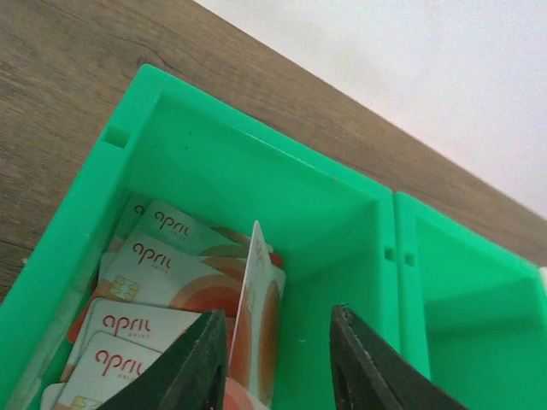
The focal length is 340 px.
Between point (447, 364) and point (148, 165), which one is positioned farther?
point (447, 364)

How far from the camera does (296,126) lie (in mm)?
271

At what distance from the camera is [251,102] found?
0.844 ft

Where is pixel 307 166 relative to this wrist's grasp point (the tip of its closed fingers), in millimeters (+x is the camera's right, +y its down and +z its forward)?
(12, -52, 46)

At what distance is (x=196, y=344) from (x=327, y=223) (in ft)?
0.367

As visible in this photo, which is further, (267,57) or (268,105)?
(267,57)

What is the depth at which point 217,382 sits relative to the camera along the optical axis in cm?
8.3

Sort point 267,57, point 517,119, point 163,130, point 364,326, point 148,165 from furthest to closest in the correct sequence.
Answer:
point 517,119
point 267,57
point 148,165
point 163,130
point 364,326

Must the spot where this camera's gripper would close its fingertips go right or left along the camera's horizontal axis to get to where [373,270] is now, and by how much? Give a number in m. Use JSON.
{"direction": "right", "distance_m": 0.039}

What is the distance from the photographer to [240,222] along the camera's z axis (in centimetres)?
18.4

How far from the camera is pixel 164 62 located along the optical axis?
230 mm

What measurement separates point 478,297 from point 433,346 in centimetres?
4.6

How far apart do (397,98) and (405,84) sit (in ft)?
0.055

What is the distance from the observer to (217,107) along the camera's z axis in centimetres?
12.8

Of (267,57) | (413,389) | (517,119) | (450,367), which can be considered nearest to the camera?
(413,389)

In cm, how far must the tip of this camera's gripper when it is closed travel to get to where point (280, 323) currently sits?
9.0

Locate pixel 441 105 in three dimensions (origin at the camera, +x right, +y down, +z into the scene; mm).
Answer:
(161, -100, 325)

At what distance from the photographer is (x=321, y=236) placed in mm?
180

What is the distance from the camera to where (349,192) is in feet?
0.492

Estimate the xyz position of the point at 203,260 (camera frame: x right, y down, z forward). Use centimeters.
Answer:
(-3.8, 2.7, 17.3)

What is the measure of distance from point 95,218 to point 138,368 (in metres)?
0.081

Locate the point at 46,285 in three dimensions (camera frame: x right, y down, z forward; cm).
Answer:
(-5.4, 1.8, 7.8)

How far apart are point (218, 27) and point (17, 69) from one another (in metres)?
0.153

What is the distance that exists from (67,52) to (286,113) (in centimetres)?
15.3

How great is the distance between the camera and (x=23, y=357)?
72mm

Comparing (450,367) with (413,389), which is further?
(450,367)

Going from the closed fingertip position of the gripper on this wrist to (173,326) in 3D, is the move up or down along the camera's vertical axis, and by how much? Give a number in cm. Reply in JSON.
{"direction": "down", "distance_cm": 1.9}
